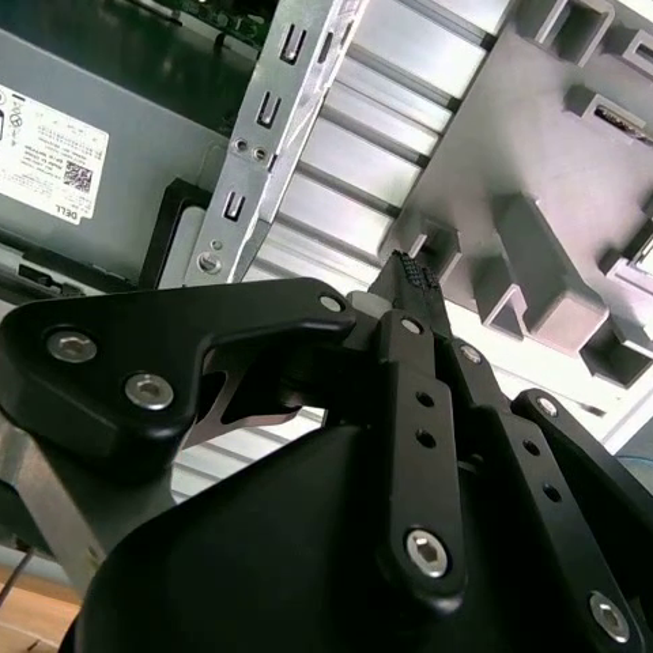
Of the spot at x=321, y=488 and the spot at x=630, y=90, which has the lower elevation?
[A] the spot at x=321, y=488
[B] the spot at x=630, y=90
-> [B]
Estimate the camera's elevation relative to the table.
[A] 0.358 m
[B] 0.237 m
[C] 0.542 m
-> [A]
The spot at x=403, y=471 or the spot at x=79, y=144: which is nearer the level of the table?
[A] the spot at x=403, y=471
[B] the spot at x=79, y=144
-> [B]
